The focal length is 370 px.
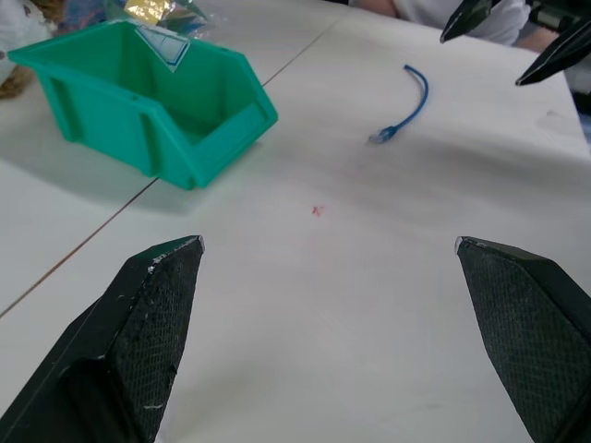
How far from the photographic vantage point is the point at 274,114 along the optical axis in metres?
0.33

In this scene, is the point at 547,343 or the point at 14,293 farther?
the point at 14,293

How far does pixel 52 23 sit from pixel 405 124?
372 mm

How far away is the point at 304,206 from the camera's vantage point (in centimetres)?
28.3

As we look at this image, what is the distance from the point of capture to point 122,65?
34.5 centimetres

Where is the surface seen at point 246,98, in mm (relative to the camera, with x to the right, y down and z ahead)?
(-43, -111, 322)

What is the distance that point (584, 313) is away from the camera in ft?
0.20

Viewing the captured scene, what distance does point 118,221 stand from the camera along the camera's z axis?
0.26m

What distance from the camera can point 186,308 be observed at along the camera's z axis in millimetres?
87

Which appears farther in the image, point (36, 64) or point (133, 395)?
point (36, 64)

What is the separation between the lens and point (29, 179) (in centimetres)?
27.9

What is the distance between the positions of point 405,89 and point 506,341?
428 millimetres

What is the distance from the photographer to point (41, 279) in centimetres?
21.8

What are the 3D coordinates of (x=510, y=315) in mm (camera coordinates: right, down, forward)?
(46, 20, 77)

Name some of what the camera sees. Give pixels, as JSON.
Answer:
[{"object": "blue cable", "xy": [425, 95]}]

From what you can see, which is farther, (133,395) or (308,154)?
(308,154)

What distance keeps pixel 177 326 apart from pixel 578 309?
0.255 feet

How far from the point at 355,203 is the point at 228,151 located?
110 millimetres
